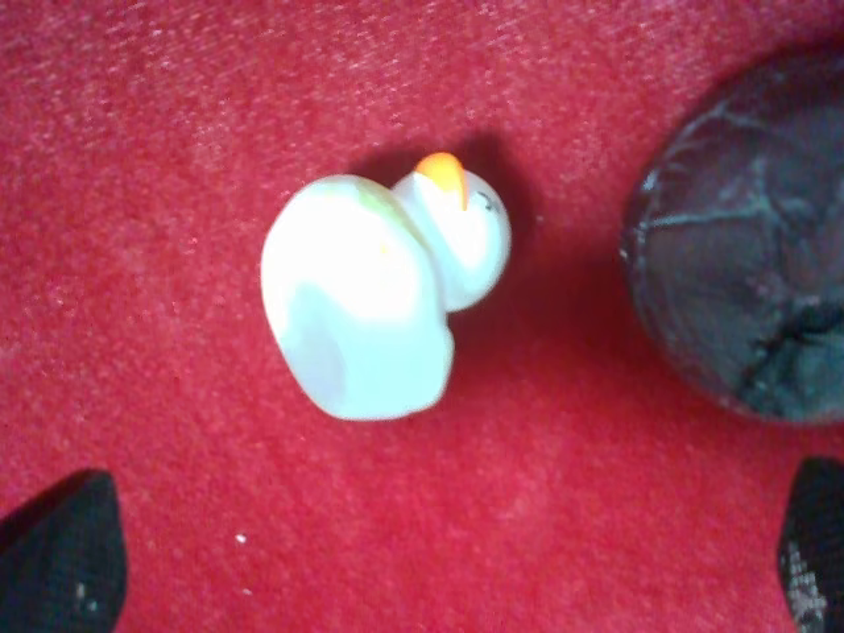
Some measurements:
Q1. What's the actual width across the toy at x=367, y=264?
A1. 45 mm

Q2. From where this photo was taken, how far away is the toy at x=367, y=264?
A2. 133 mm

